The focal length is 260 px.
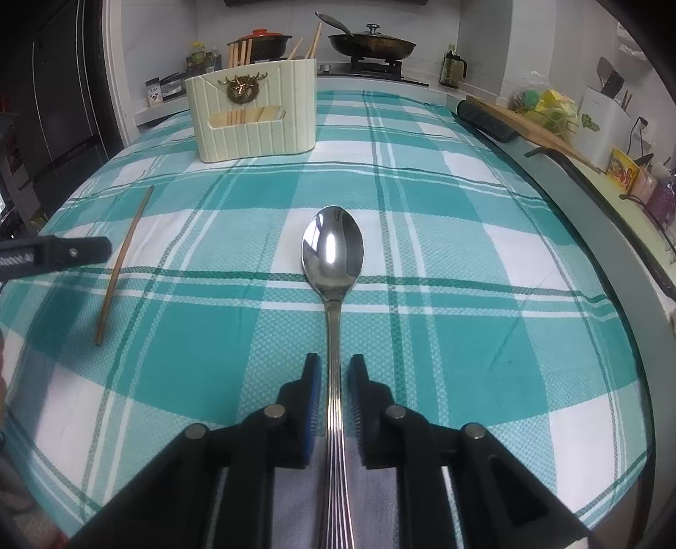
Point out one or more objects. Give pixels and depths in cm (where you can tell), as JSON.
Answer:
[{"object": "dark fridge", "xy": [64, 106]}, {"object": "metal spoon", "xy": [334, 254], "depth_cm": 16.1}, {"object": "cutting board", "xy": [532, 127]}]

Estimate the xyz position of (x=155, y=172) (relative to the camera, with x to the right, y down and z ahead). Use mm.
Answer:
(-259, -173, 282)

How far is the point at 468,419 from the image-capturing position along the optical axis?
0.107 meters

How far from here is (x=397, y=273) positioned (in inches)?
6.60

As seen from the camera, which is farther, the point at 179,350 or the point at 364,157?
the point at 364,157

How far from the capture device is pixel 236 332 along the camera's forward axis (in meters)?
0.138

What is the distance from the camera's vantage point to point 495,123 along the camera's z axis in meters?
0.338

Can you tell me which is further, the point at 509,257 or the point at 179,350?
the point at 509,257

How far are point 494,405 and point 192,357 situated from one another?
0.167 m

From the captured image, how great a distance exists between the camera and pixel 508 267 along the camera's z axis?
0.570 feet

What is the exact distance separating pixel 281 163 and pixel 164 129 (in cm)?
50.6

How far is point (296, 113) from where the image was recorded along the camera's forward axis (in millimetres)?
245

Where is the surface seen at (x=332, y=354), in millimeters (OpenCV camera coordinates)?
(0, 32, 130)

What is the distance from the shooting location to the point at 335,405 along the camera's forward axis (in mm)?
115

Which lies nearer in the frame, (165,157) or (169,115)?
(165,157)

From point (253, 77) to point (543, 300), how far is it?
348mm

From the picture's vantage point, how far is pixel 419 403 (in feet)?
0.375

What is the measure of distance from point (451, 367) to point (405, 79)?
929 mm
